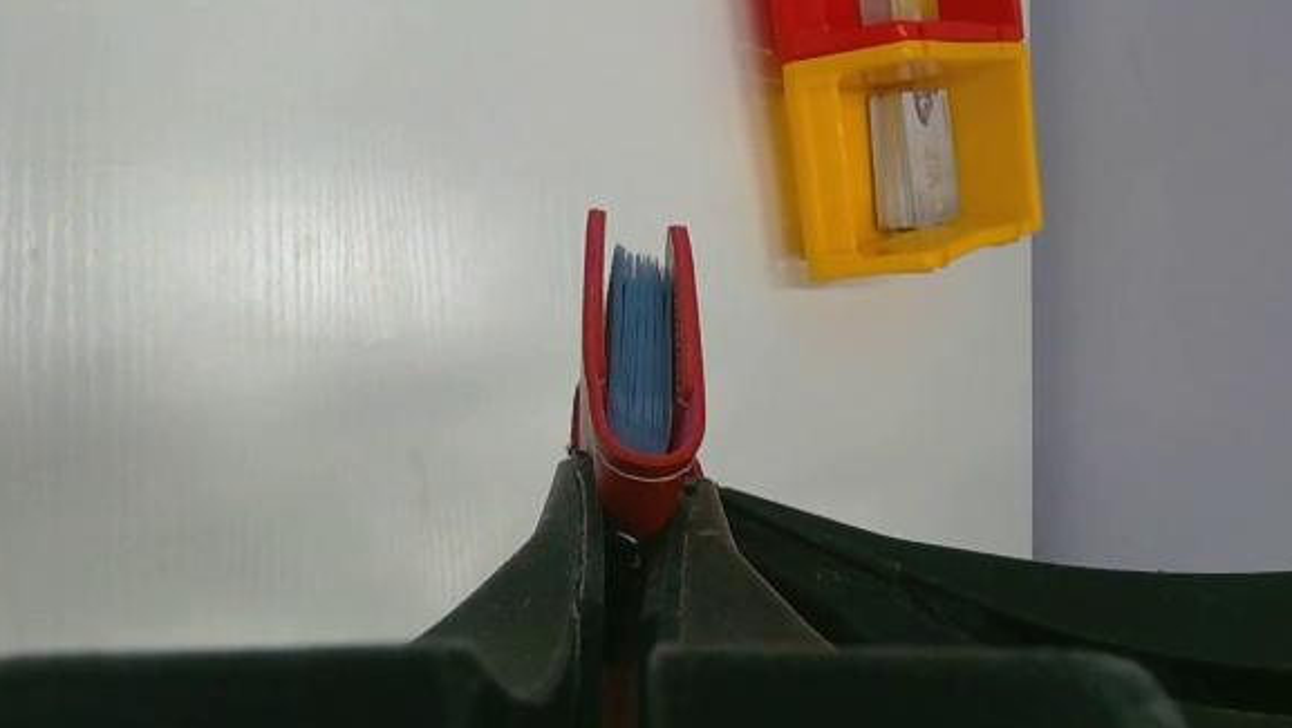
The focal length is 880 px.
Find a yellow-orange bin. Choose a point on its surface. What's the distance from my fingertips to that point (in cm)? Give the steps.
Where the fingertips would meet: pixel (660, 495), depth ≈ 14.9 cm
Yellow-orange bin: pixel (984, 77), depth ≈ 56.5 cm
Forward = object depth - fingertip depth = 56.5 - 14.9 = 41.6 cm
Right of the fingertips ≈ 19.2 cm
Down from the fingertips ≈ -21.8 cm
Total distance = √(forward² + right² + down²) = √(41.6² + 19.2² + (-21.8)²) = 50.7 cm
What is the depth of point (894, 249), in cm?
50.6
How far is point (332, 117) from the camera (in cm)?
33.5
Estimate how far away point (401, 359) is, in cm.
35.7
